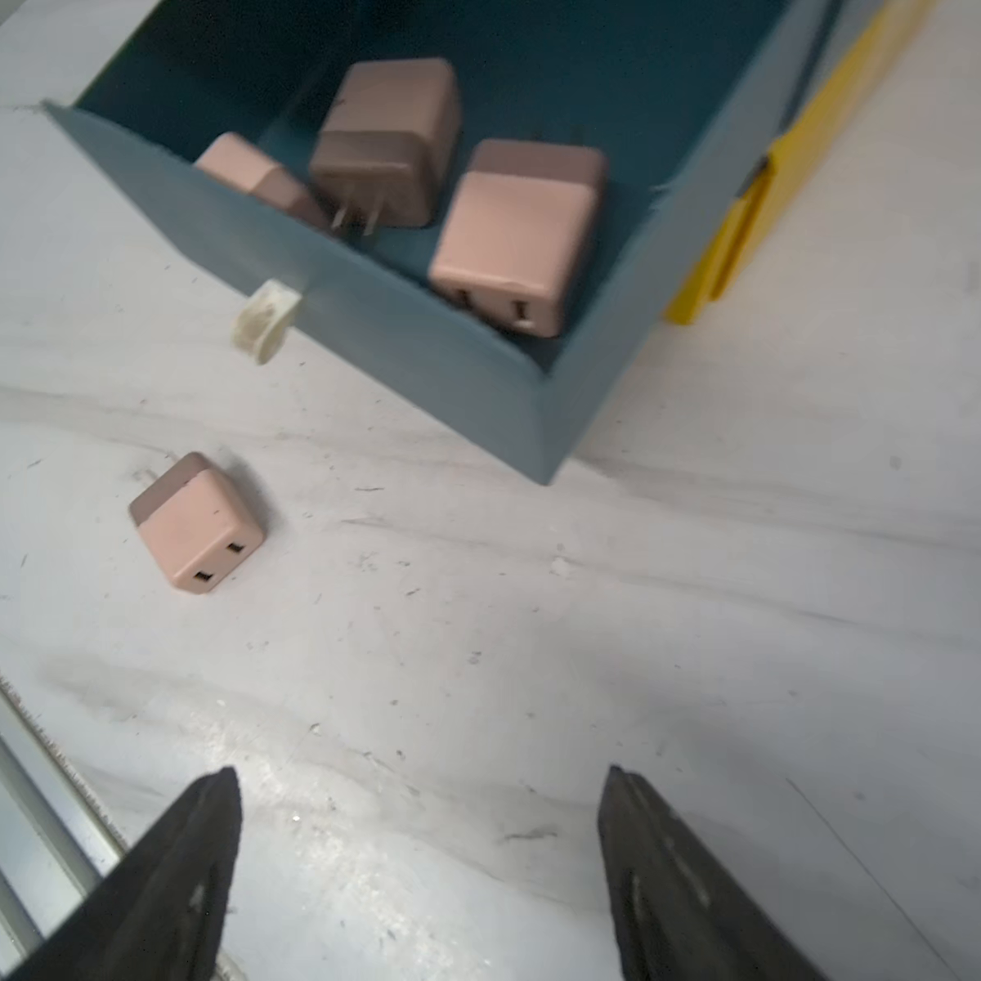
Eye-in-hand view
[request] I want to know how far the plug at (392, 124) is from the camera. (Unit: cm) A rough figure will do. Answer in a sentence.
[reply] The distance between the lens and the plug at (392, 124) is 18 cm.
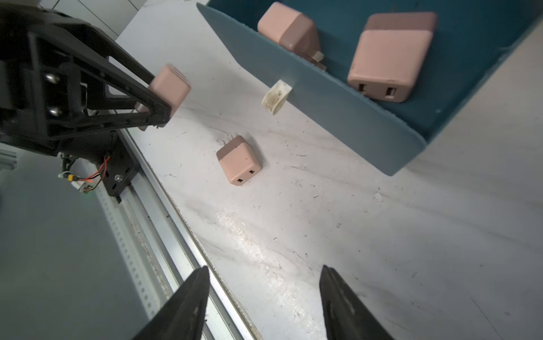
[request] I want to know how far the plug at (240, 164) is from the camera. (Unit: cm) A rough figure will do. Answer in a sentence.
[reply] The distance between the lens and the plug at (240, 164) is 23 cm.
